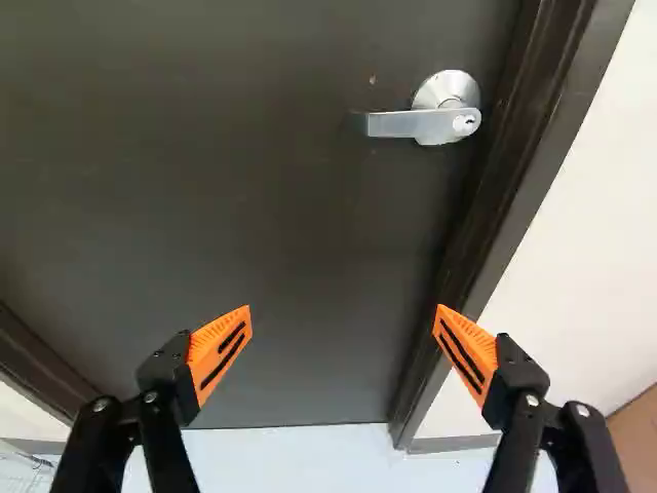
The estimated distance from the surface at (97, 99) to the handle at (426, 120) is 395 millimeters.
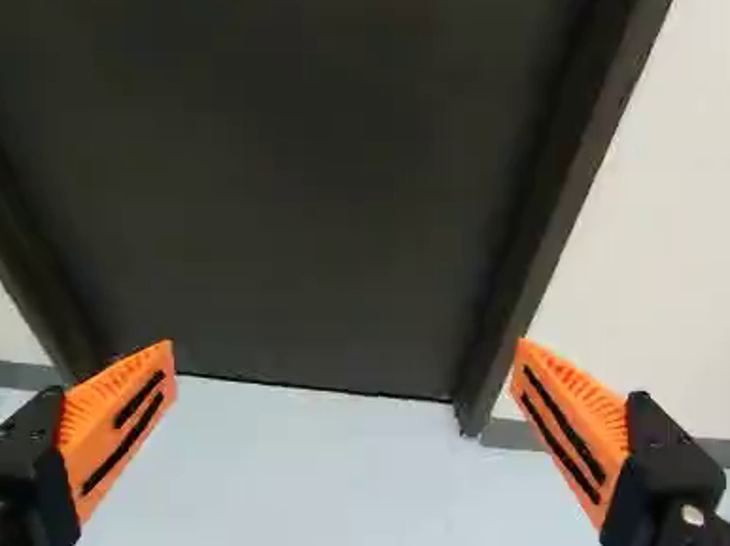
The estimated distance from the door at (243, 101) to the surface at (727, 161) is 653 millimeters.
